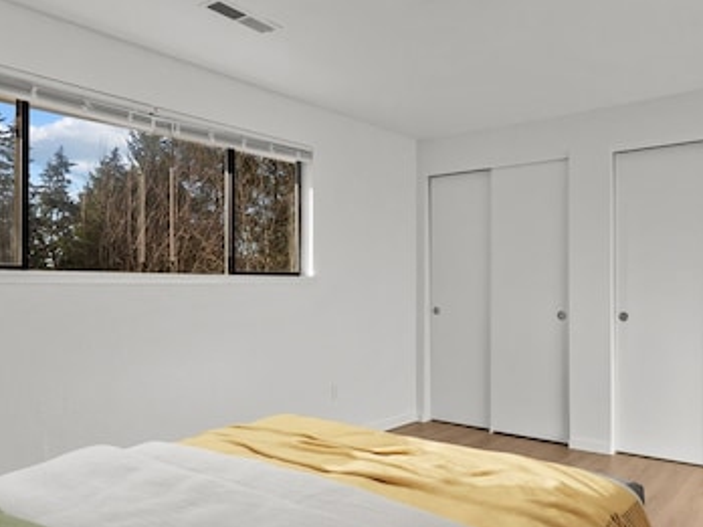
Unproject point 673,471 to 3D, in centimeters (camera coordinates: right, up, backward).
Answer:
(208, -135, -398)

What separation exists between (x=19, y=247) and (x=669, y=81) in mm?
3849

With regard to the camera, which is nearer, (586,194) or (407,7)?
(407,7)

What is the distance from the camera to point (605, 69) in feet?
12.2

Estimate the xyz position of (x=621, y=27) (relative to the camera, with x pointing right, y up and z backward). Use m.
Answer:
(1.33, 1.17, -3.11)

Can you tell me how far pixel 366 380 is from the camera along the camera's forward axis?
15.9 feet

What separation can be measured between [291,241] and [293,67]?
1228 mm

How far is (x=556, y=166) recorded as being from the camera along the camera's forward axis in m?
4.76

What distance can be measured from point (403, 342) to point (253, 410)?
1710mm

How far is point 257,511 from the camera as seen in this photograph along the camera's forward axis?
1.47 meters

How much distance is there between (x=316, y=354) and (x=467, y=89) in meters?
2.07

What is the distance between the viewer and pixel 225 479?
5.76ft

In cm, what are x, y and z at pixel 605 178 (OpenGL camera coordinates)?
(180, 60, -445)

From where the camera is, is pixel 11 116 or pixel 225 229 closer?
pixel 11 116

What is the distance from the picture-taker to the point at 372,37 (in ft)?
10.6

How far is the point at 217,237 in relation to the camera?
154 inches

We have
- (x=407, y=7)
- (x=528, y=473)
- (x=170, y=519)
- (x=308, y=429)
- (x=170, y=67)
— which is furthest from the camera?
(x=170, y=67)

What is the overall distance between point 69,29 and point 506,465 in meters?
2.82

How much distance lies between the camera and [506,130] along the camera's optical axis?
498 cm

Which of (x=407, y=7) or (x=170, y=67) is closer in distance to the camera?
(x=407, y=7)

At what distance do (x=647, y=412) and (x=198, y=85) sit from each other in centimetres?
367

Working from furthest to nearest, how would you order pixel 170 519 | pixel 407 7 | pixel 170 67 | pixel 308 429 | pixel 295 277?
pixel 295 277, pixel 170 67, pixel 407 7, pixel 308 429, pixel 170 519

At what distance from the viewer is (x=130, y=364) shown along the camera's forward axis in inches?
129
